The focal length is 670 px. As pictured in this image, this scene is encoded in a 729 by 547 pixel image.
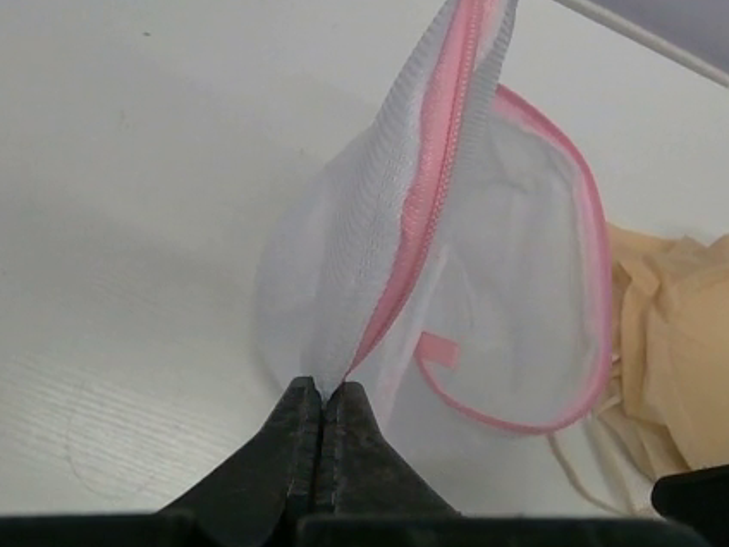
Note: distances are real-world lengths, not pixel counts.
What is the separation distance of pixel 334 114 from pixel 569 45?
218 millimetres

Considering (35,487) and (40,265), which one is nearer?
(35,487)

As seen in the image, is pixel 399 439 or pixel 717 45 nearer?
pixel 399 439

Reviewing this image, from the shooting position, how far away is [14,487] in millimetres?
342

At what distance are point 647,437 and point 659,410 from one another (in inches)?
0.77

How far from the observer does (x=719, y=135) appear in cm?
56.4

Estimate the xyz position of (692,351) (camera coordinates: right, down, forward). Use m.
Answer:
(0.210, 0.050, 0.430)

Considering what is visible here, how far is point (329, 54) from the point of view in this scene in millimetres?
499

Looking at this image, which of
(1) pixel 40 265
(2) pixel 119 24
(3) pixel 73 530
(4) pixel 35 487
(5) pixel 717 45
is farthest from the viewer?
(5) pixel 717 45

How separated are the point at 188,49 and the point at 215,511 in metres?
0.45

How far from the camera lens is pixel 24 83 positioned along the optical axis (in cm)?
43.4

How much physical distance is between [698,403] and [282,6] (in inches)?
15.68

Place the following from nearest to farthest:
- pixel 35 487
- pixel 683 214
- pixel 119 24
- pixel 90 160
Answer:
pixel 35 487
pixel 90 160
pixel 119 24
pixel 683 214

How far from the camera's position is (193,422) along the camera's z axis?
14.83 inches

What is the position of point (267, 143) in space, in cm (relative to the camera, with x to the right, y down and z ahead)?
(-6.5, -8.6, 45.8)

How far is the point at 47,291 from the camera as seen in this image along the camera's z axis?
1.267 feet

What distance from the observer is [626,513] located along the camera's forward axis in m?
0.42

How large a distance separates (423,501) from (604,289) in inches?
16.40

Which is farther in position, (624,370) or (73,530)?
(624,370)

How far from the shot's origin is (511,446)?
16.36 inches

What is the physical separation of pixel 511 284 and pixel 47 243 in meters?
0.30

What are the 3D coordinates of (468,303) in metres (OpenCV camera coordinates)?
(0.070, 0.021, 0.452)

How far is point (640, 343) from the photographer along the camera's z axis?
0.44 meters
